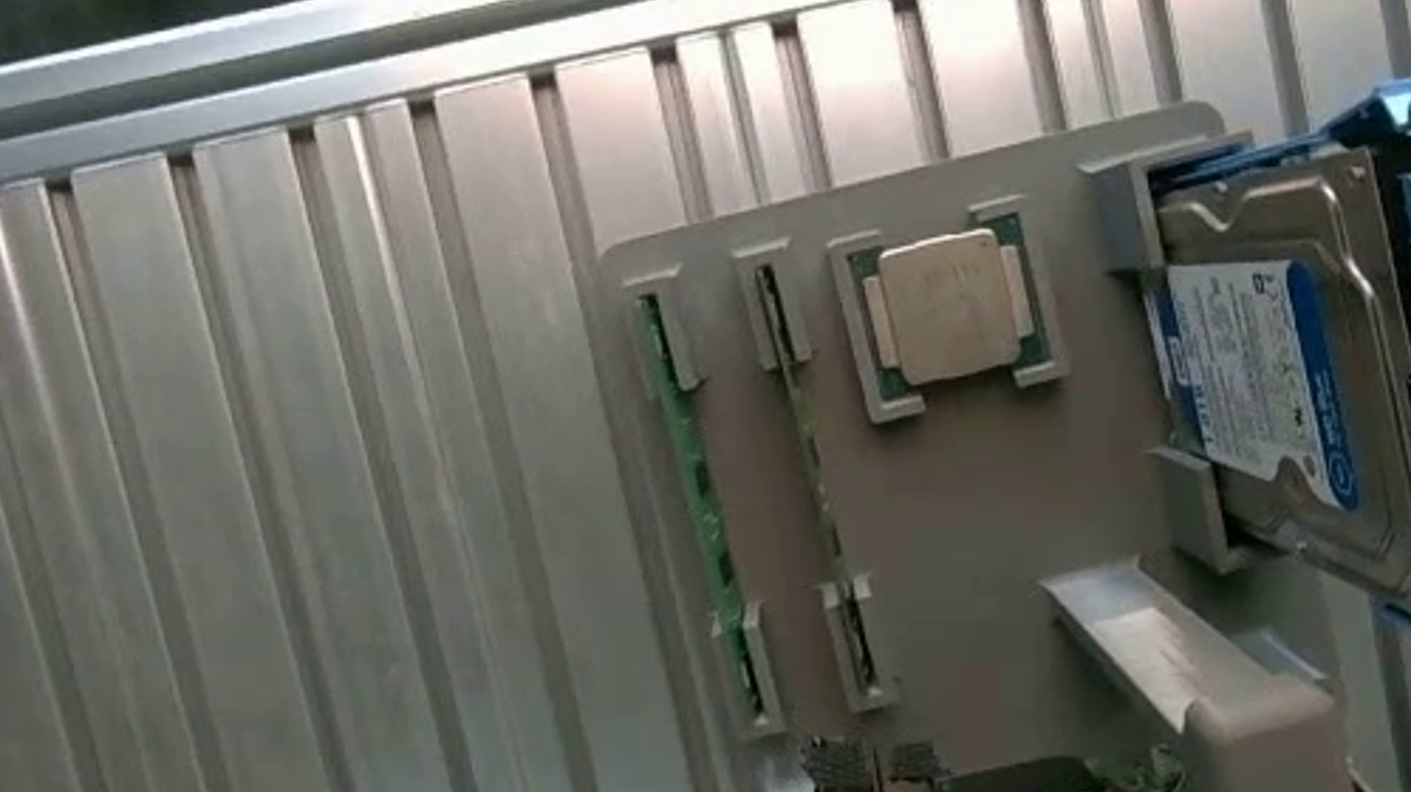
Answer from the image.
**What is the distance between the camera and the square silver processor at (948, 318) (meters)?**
0.347 m.

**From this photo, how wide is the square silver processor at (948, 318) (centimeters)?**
4.9 cm.

